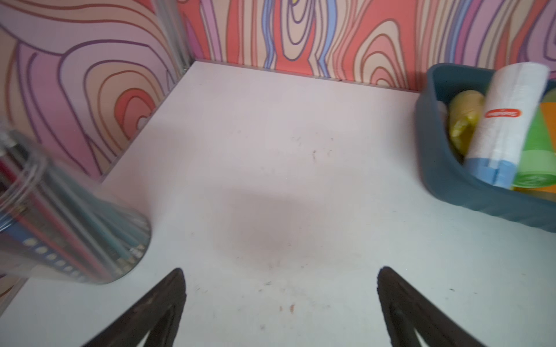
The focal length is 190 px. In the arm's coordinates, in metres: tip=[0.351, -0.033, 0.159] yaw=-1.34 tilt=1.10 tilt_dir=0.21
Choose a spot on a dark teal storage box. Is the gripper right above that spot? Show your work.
Dark teal storage box: at (448, 182)
Going straight down, the gripper lands at: (272, 304)
Gap right in the image ≈ 0.217 m
Gap up in the image ≈ 0.116 m
Image right, in the arm's axes = (cos(yaw), sin(yaw)) = (cos(-1.34), sin(-1.34)) = (0.229, -0.973)
Image up, in the arm's axes = (-sin(yaw), cos(yaw)) = (0.973, 0.229)
Move = gap right × image right + gap up × image up = 0.217 × (0.229, -0.973) + 0.116 × (0.973, 0.229) = (0.163, -0.185) m
New position = tip + move = (0.351, -0.033) + (0.163, -0.185) = (0.514, -0.218) m
Distance to move = √(0.163² + (-0.185)²) = 0.247 m
Lined up (within 0.02 m)? 0.247 ≥ 0.02, so no
